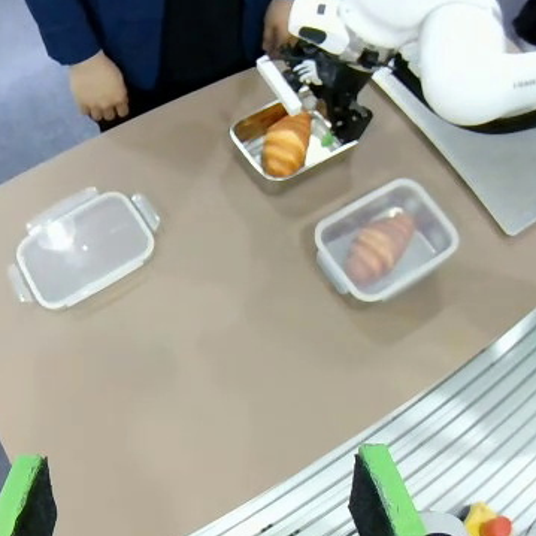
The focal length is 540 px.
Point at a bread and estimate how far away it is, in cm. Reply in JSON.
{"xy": [287, 138], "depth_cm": 77.0}
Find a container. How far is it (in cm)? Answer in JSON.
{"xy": [433, 242], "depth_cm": 74.0}
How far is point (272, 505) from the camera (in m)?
0.776
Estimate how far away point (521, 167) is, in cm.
80.9
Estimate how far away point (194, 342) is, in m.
0.720
